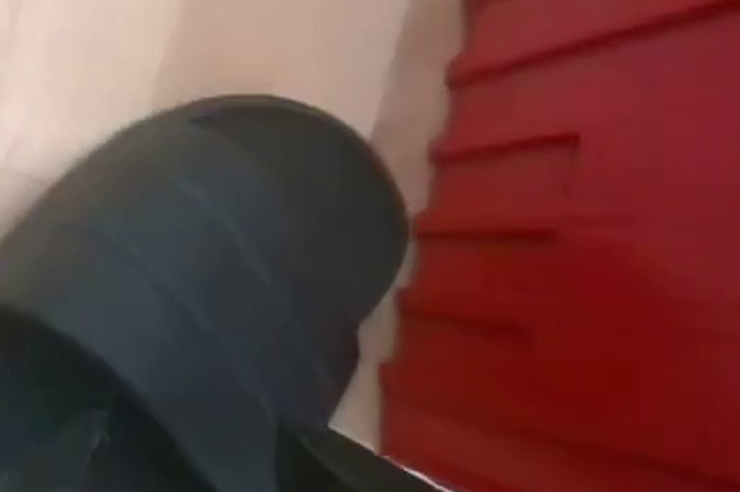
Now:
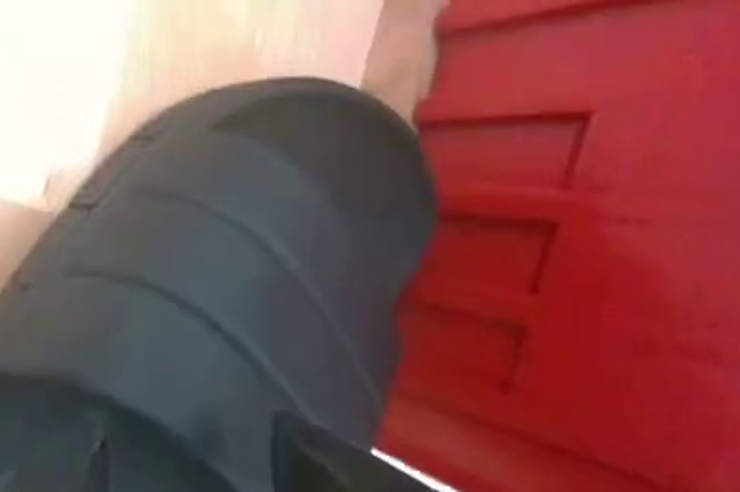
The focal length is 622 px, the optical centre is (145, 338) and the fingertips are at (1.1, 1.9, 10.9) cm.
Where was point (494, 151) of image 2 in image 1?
[499, 177]
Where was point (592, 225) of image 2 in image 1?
[586, 232]
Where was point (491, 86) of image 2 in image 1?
[496, 122]
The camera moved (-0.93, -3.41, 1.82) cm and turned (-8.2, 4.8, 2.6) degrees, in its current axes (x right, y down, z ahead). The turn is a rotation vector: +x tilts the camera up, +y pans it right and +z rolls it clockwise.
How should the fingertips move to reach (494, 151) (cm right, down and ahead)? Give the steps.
Match in image 1: (499, 177)
Lens distortion: small
Without the rotation = (499, 177) rotated by (8.2, -4.8, -2.6) degrees = (439, 72)
Parallax in y = 72 - 151 = -79 px
Pixels from centre = 72 - 338 = -266 px
Depth = (focal length × move down - pixels from centre × move ahead) / parallax = (622 × (-3.41) - (-266) × 1.82) / (-79) = (-2121.02 - (-484.12)) / (-79) = -1636.9 / (-79) = 20.7 cm
Right of the camera = (x - centre x) × depth / focal length = (494 - 145) × 20.7 / 622 = 11.6 cm
Down from the camera = (y - centre y) × depth / focal length = (151 - 338) × 20.7 / 622 = -6.2 cm
From the fingertips = (right, down, depth) - fingertips = (11.6, -6.2, 20.7) - (1.1, 1.9, 10.9) = (10.5, -8.1, 9.8) cm
Would closing now pinch that exact spot? no
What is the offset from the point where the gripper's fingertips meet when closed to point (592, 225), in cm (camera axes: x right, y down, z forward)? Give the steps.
Match in image 1: (586, 232)
Lens distortion: small
Without the rotation = (586, 232) rotated by (8.2, -4.8, -2.6) degrees = (519, 127)
Parallax in y = 127 - 225 = -98 px
Pixels from centre = 127 - 338 = -211 px
Depth = (focal length × move down - pixels from centre × move ahead) / parallax = (622 × (-3.41) - (-211) × 1.82) / (-98) = (-2121.02 - (-384.02)) / (-98) = -1737 / (-98) = 17.7 cm
Right of the camera ≈ 12.9 cm
Down from the camera ≈ -3.3 cm
From the fingertips = (right, down, depth) - fingertips = (12.9, -3.3, 17.7) - (1.1, 1.9, 10.9) = (11.8, -5.2, 6.8) cm
Would closing now pinch that exact spot? no
